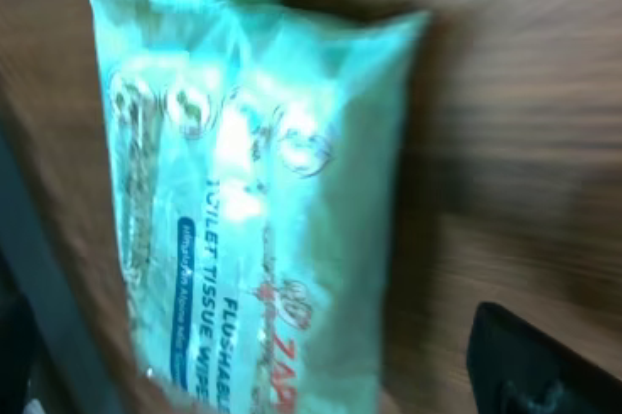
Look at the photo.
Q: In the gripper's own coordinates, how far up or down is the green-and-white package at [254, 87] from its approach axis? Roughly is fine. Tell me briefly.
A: Move the gripper 3 cm up.
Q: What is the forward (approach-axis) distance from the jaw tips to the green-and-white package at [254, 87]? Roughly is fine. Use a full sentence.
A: The forward distance from the fingertips along the tool axis to the green-and-white package at [254, 87] is 3 cm.
